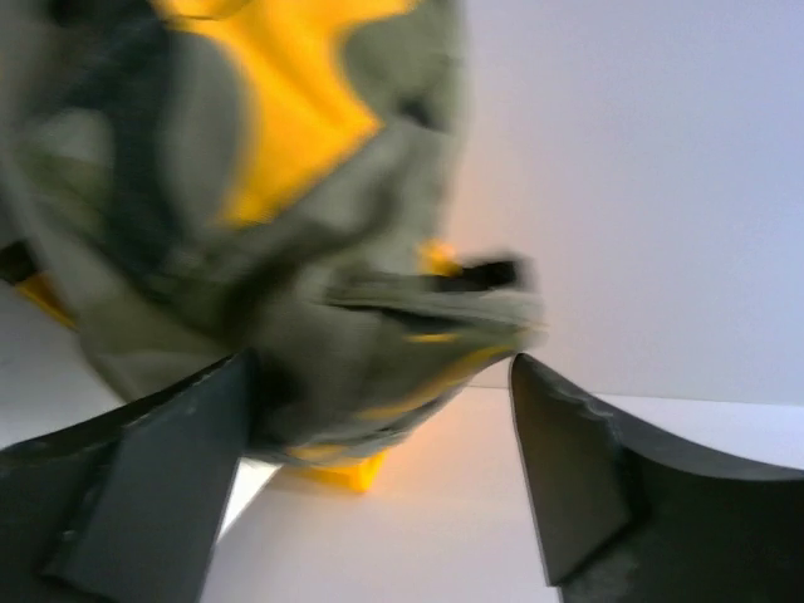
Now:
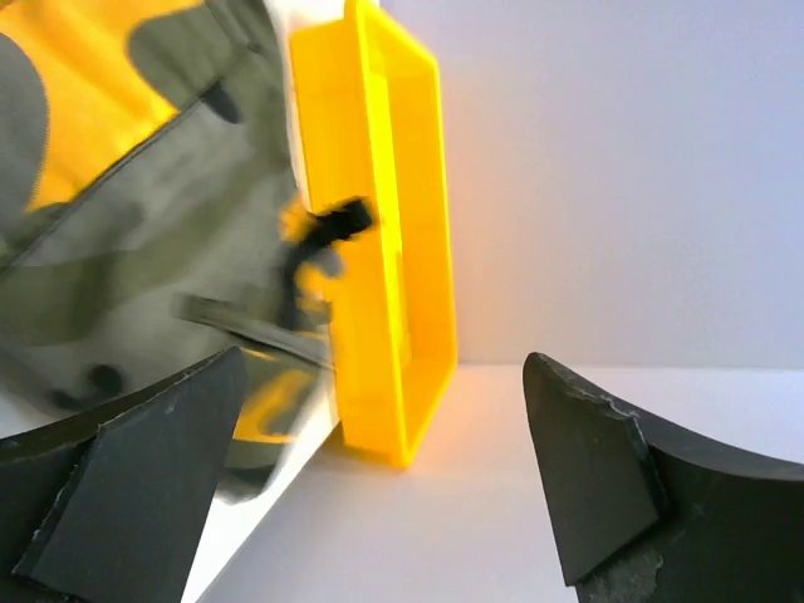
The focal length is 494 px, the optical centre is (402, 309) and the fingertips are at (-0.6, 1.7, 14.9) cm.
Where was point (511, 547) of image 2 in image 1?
[462, 573]
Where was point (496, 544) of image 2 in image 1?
[448, 571]
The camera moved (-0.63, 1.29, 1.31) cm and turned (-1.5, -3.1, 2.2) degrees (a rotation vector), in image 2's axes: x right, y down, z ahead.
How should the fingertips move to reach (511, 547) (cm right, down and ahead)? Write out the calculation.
In image 1: (462, 573)
Lens distortion: small
Corrected for the turn = (462, 573) rotated by (1.5, 3.1, -2.2) degrees = (498, 556)
Shift in x = 498 - 511 = -13 px
Pixels from centre = 498 - 402 = 96 px
Depth = (focal length * move right - pixels from centre * move ahead) / shift = (494 * (-0.63) - 96 * 1.31) / (-13) = (-311.22 - 125.76) / (-13) = -436.98 / (-13) = 33.6 cm
Right of the camera: about 7.5 cm
Down from the camera: about 16.4 cm
From the fingertips = (right, down, depth) - fingertips = (7.5, 16.4, 33.6) - (-0.6, 1.7, 14.9) = (8.1, 14.7, 18.7) cm
Would closing now pinch that exact spot? no
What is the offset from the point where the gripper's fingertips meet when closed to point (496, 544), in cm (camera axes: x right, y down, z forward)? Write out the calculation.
In image 1: (448, 571)
Lens distortion: small
Corrected for the turn = (448, 571) rotated by (1.5, 3.1, -2.2) degrees = (484, 554)
Shift in x = 484 - 496 = -12 px
Pixels from centre = 484 - 402 = 82 px
Depth = (focal length * move right - pixels from centre * move ahead) / shift = (494 * (-0.63) - 82 * 1.31) / (-12) = (-311.22 - 107.42) / (-12) = -418.64 / (-12) = 34.9 cm
Right of the camera: about 6.7 cm
Down from the camera: about 16.8 cm
From the fingertips = (right, down, depth) - fingertips = (6.7, 16.8, 34.9) - (-0.6, 1.7, 14.9) = (7.3, 15.1, 20.0) cm
Would closing now pinch that exact spot? no
